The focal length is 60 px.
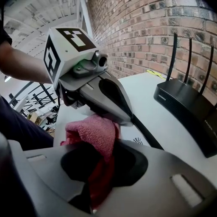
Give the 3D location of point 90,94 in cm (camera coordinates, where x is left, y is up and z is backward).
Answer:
(2.5, 2.0, -8.6)

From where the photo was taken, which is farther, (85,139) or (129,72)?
(129,72)

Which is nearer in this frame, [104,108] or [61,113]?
[104,108]

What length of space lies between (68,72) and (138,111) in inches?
6.72

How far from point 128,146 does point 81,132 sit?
0.06m

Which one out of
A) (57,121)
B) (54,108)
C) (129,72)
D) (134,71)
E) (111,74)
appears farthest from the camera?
(54,108)

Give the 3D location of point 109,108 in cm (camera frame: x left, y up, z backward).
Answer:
(-0.2, 0.0, -9.5)

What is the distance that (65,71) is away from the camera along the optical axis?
0.07 m

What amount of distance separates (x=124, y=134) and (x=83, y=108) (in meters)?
0.14

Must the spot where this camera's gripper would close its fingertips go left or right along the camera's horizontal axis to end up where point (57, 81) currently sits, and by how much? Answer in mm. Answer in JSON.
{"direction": "left", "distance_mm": 59}

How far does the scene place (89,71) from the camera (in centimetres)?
8.7

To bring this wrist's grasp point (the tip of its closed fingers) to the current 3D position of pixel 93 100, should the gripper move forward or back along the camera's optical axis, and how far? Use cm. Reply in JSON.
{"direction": "back", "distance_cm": 2.0}

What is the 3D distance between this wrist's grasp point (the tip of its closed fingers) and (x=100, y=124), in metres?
0.03

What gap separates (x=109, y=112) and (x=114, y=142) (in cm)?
4.5

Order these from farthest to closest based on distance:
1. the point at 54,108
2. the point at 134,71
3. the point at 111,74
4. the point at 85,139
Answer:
the point at 54,108, the point at 134,71, the point at 111,74, the point at 85,139

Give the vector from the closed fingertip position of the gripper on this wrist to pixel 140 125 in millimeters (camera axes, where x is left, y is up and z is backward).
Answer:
(-76, 13, -15)

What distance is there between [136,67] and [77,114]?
0.63 meters

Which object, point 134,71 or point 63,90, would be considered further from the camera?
point 134,71

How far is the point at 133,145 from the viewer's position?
73 millimetres

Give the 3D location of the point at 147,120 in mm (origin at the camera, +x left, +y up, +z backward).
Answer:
(-93, -28, -139)

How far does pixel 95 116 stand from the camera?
0.12m

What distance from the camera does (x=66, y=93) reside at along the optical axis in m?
0.09

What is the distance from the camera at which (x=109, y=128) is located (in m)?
0.10

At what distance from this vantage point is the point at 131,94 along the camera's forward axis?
211mm

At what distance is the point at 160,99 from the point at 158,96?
0.42 inches

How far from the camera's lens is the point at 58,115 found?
195 millimetres

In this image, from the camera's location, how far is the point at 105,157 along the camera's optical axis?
0.07m
